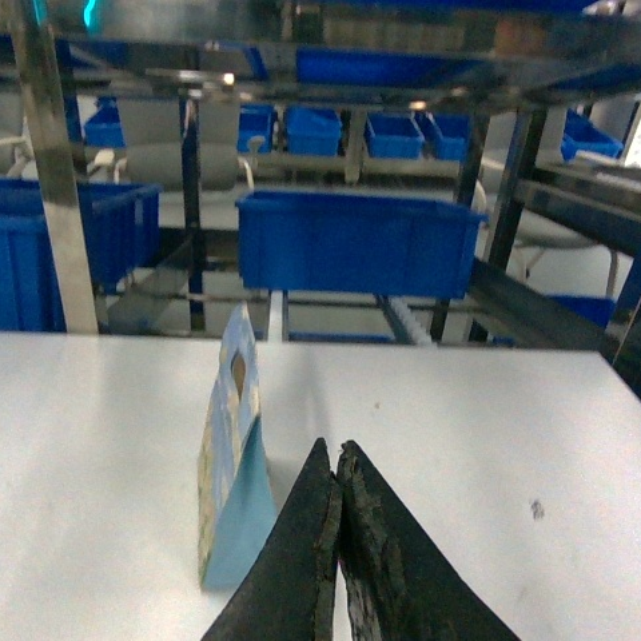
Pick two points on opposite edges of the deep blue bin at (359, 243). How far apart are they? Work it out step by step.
Actual size: about 43.6 cm
Edge pixels: (239, 238), (472, 249)
Apparent size = sqrt((472 - 239)^2 + (249 - 238)^2) = 233 px
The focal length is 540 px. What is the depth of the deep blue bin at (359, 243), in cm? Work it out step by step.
Depth = focal length * actual size / apparent size = 540 * 43.6 / 233 = 101.0 cm
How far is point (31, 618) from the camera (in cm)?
34.4
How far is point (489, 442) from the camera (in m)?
0.504
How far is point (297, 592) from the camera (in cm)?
6.4
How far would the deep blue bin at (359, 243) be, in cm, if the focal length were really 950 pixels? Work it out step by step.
Depth = focal length * actual size / apparent size = 950 * 43.6 / 233 = 177.8 cm
